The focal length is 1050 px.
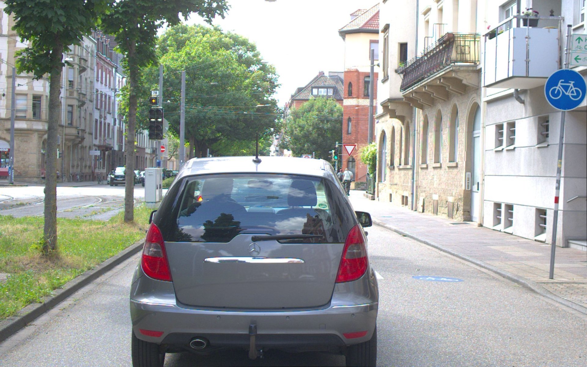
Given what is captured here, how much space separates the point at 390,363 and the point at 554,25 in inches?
697

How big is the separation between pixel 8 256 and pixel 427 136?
27.7 m

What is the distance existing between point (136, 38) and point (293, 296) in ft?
56.8

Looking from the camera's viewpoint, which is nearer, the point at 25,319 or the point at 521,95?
the point at 25,319

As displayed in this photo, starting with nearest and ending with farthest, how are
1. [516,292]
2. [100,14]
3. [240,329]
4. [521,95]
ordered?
[240,329]
[516,292]
[100,14]
[521,95]

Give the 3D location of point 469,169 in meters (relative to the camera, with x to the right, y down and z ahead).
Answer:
(5.59, -0.33, 32.83)

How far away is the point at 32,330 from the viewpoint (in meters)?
9.74

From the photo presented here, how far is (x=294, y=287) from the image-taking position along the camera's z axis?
7007 millimetres

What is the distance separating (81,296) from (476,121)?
2148 cm

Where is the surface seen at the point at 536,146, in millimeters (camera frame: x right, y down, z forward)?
(5753, -768, 24638)

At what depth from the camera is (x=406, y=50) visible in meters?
43.6

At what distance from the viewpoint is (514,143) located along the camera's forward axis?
26.7 m

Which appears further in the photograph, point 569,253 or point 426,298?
point 569,253

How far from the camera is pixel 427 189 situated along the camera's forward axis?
41.5 meters

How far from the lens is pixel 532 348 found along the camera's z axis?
934cm

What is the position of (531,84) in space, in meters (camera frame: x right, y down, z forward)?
(5.29, -2.10, 23.13)

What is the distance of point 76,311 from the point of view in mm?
10930

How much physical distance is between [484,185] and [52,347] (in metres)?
24.4

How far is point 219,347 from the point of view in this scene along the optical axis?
22.9ft

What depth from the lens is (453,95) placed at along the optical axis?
3519 cm

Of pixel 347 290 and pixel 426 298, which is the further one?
pixel 426 298

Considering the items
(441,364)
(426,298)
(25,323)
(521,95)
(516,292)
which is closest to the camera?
(441,364)

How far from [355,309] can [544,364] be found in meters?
2.38
